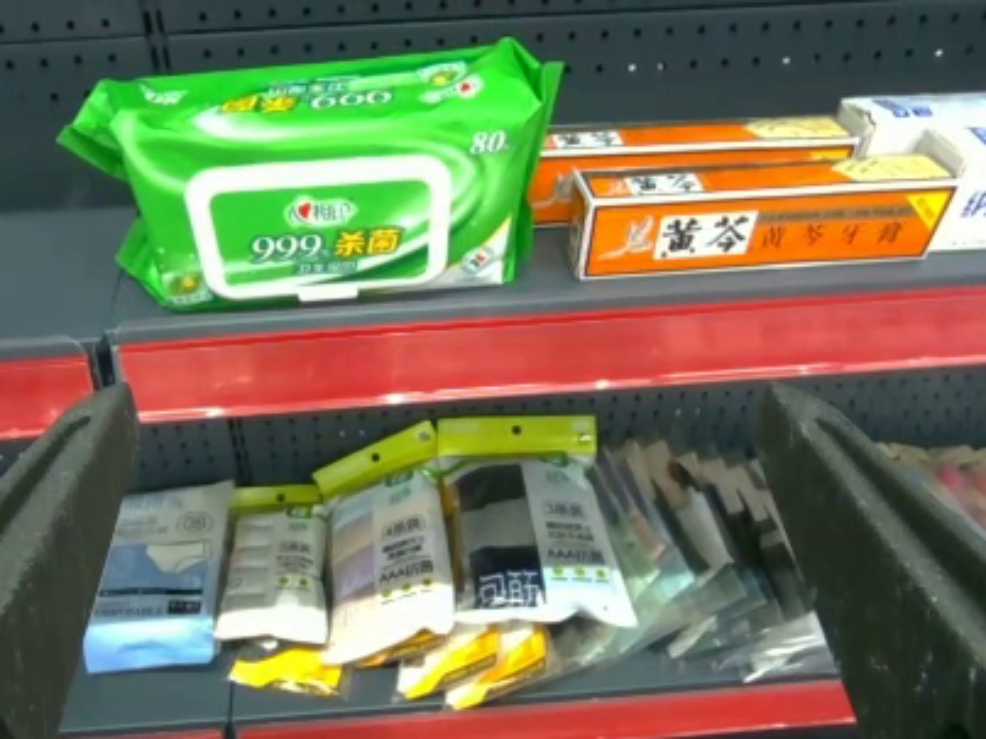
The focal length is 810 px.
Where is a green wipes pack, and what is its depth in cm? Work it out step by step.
Position in the image: (324, 174)
Endpoints: (134, 199), (536, 158)
Span in the image = sqrt((536 - 134)^2 + (199 - 158)^2) = 404 px
Physical span ≈ 17.5 cm
Depth = focal length * physical span / span in the image = 810 * 17.5 / 404 = 35.1 cm
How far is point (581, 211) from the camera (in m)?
0.405
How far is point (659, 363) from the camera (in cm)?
41.0
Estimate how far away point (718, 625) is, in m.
0.719
